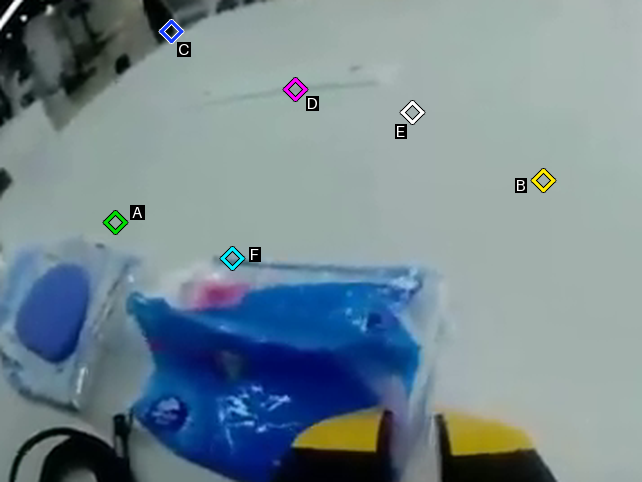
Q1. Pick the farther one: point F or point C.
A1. point C

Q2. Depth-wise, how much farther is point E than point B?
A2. approx. 3.4in

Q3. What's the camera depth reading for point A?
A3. approx. 12.0in

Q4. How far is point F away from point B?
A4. approx. 7.4in

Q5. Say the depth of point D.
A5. approx. 14.5in

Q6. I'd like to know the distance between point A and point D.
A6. approx. 8.5in

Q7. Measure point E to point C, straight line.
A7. approx. 140.6in

